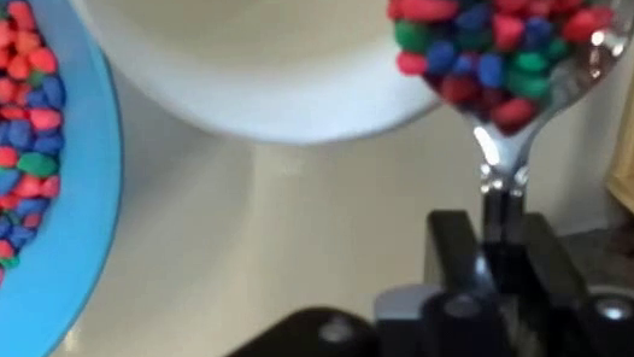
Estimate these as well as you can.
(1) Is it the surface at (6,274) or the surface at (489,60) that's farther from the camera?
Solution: The surface at (6,274)
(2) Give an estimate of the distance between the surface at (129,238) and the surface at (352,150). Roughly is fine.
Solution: Approximately 0.08 metres
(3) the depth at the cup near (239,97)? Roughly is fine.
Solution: Approximately 0.16 metres
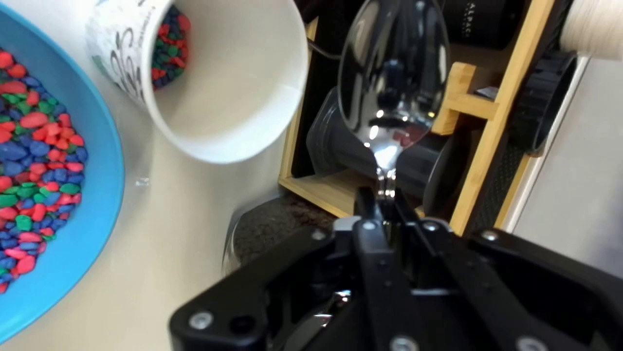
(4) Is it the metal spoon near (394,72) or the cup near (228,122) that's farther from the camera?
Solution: The cup
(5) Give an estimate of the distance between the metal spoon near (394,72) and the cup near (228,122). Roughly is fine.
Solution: Approximately 0.11 metres
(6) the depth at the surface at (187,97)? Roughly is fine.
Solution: Approximately 0.24 metres
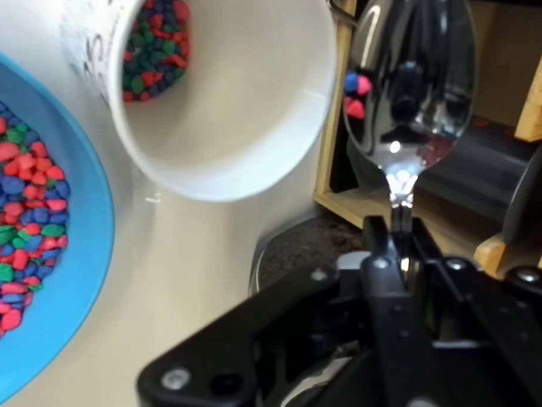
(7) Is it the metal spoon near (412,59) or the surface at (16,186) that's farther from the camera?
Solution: The surface at (16,186)
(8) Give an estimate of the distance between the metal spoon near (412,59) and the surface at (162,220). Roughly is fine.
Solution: Approximately 0.20 metres
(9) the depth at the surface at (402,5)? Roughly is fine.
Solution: Approximately 0.13 metres
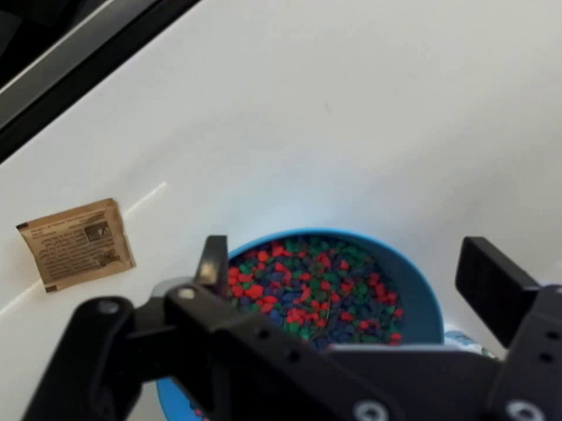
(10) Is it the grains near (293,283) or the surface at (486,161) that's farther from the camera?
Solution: The surface at (486,161)
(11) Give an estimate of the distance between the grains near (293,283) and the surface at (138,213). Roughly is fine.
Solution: Approximately 0.11 metres
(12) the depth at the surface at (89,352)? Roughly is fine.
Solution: Approximately 0.09 metres
